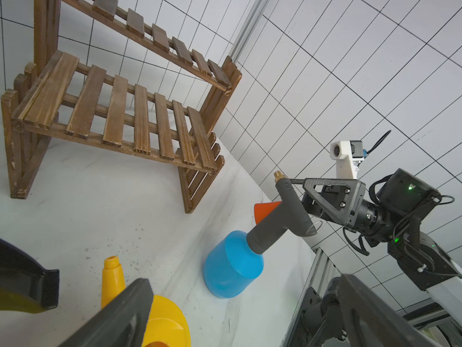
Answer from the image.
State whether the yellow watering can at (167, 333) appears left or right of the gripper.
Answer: left
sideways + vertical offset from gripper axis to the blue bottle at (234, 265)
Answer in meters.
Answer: 0.002 meters to the left; 0.195 meters down
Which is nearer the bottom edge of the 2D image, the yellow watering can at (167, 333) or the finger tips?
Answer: the yellow watering can at (167, 333)
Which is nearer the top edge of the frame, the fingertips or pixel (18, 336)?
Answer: the fingertips
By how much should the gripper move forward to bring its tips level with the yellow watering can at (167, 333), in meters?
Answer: around 0.046 meters
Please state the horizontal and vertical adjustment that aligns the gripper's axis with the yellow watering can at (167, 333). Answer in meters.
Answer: 0.071 meters to the left; 0.138 meters down
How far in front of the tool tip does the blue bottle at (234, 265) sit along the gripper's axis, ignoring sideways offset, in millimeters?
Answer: around 170 millimeters
